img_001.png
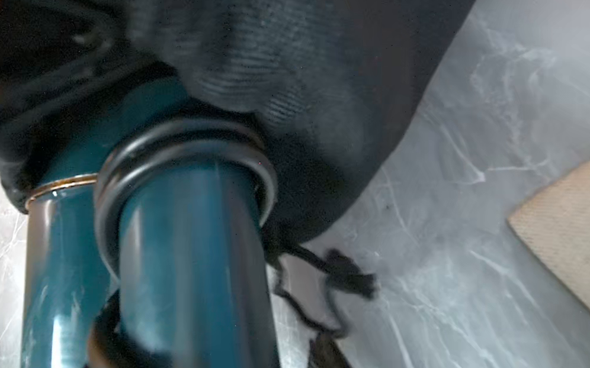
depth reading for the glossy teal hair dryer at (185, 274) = 7.3 centimeters
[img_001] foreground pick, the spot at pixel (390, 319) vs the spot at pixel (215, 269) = The spot at pixel (215, 269)
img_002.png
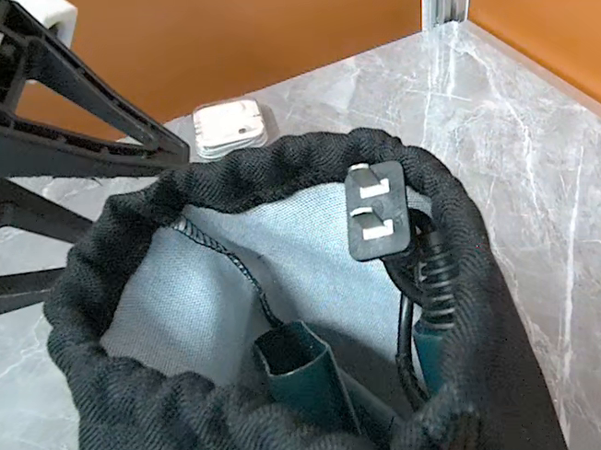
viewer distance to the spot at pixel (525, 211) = 45.7 centimeters
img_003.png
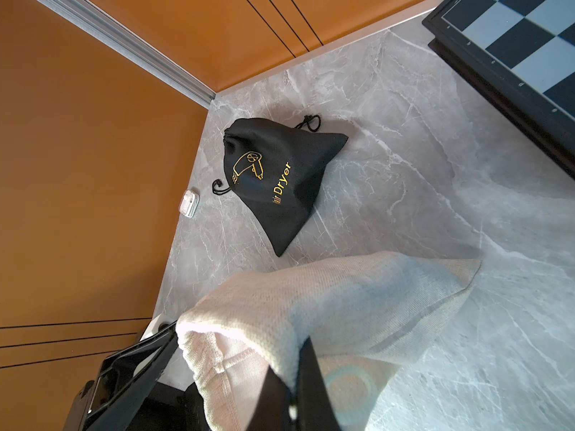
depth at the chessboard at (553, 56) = 19.9 centimeters
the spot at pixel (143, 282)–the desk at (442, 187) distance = 71.9 centimeters
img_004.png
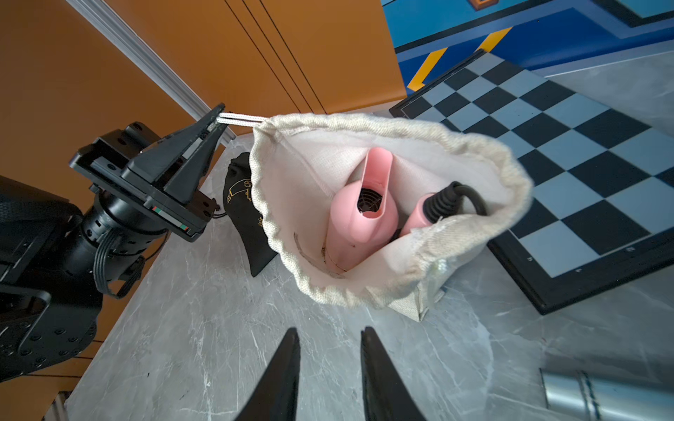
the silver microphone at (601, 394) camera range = 15.6 centimeters
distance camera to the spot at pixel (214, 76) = 62.4 centimeters
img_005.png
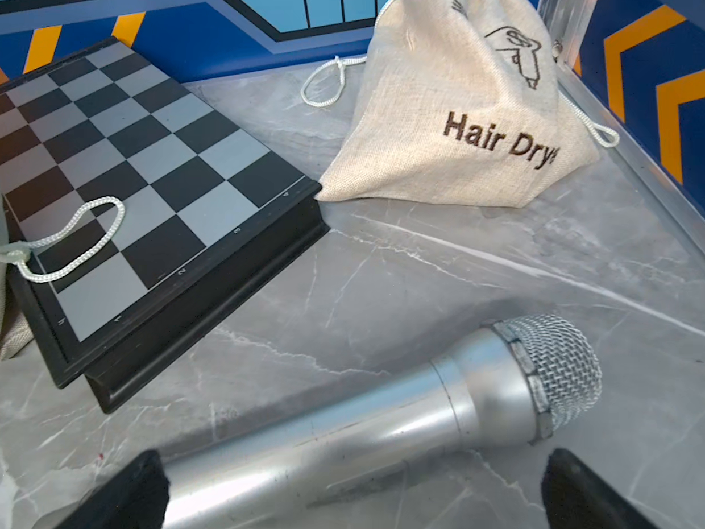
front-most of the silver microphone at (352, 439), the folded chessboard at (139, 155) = The silver microphone
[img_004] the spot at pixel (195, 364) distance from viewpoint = 37.7 centimeters
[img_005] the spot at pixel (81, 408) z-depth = 20.5 centimeters
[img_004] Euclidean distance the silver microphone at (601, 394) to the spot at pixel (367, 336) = 19.1 centimeters
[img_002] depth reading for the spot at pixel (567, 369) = 36.1 centimeters
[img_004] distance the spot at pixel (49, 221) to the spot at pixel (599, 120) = 50.1 centimeters
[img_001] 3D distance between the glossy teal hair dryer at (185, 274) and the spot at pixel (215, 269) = 0.6 centimeters
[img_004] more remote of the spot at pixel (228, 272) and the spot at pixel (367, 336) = The spot at pixel (228, 272)
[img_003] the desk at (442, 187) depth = 26.7 centimeters
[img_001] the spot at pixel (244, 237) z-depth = 8.2 centimeters
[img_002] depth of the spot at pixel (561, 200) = 46.1 centimeters
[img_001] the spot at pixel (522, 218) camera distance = 17.3 centimeters
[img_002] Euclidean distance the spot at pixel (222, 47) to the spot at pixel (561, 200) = 36.9 centimeters
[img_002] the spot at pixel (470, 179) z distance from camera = 49.0 centimeters
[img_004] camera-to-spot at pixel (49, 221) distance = 19.0 centimeters
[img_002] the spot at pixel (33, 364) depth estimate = 42.7 centimeters
